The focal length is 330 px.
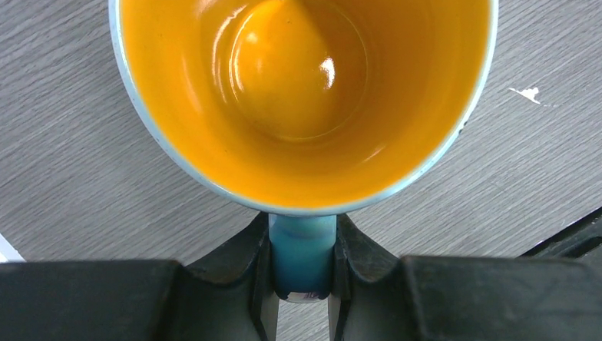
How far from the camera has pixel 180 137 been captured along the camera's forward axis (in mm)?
82

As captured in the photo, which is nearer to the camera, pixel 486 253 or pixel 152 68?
pixel 152 68

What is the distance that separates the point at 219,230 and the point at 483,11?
0.592 feet

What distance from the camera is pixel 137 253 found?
0.210 metres

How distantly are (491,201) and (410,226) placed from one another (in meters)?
0.057

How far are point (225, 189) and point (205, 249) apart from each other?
150 millimetres

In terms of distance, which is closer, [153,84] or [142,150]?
[153,84]

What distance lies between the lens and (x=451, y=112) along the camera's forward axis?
8.0cm

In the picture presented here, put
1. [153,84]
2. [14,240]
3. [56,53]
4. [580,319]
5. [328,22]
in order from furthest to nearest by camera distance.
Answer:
[14,240] → [56,53] → [328,22] → [153,84] → [580,319]

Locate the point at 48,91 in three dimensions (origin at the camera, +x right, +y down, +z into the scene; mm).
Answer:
(-141, -44, 186)

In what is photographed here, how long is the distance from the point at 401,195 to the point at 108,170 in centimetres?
18.0

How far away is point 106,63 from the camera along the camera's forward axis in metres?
0.185

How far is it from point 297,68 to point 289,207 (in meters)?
0.091

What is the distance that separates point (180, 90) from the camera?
0.098 meters

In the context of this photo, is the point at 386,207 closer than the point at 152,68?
No

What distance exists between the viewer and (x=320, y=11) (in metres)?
0.146

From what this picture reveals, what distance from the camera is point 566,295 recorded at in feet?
0.102

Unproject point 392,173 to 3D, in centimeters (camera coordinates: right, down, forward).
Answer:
(2.3, 0.1, 8.2)

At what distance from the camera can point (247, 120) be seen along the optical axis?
0.489 ft

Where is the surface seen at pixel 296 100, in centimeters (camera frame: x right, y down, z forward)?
(-0.2, -3.2, 15.2)

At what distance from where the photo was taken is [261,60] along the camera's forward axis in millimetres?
148

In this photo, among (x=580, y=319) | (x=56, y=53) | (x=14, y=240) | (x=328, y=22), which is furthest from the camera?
(x=14, y=240)

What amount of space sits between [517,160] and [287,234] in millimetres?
186
